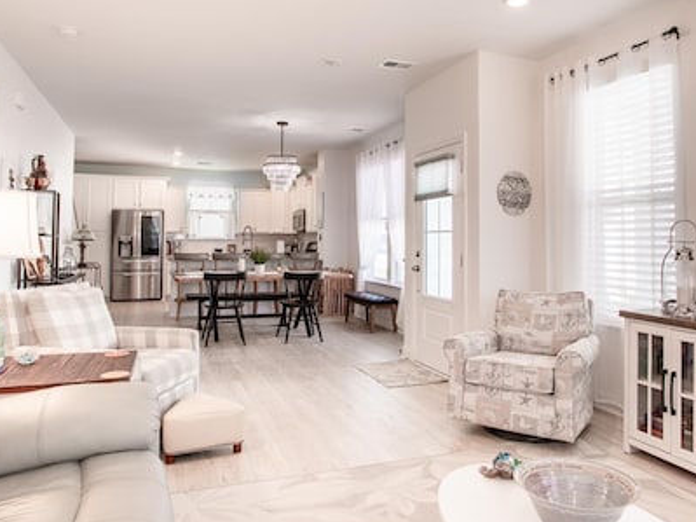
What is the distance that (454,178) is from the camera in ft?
15.2

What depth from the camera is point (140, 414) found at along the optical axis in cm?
173

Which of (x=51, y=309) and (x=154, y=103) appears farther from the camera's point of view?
(x=154, y=103)

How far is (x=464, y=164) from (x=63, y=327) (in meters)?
3.17

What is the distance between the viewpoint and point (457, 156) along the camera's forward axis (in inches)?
181

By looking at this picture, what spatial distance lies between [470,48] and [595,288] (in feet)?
6.93

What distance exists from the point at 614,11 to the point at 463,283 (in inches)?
88.5

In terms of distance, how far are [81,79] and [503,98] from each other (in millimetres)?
3906

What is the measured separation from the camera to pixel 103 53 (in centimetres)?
457

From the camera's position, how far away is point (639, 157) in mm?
3539

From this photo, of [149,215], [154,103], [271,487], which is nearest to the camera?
[271,487]

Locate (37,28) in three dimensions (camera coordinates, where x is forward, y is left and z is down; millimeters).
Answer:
(4102, 2258, -1688)

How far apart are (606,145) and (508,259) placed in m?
1.14

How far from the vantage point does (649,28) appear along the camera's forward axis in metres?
3.56

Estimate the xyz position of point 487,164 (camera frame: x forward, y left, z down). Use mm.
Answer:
(4359, -1133, -772)

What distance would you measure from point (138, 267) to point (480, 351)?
28.0ft

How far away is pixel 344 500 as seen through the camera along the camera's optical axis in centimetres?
243

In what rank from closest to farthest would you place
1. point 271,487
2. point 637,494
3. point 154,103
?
point 637,494
point 271,487
point 154,103

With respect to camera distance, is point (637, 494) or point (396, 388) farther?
point (396, 388)

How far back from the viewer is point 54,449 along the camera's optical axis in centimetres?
162

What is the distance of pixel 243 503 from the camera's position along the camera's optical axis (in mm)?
2422

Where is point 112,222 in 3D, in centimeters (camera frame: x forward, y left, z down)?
(1036, 439, -71)

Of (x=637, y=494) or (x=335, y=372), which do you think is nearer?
(x=637, y=494)
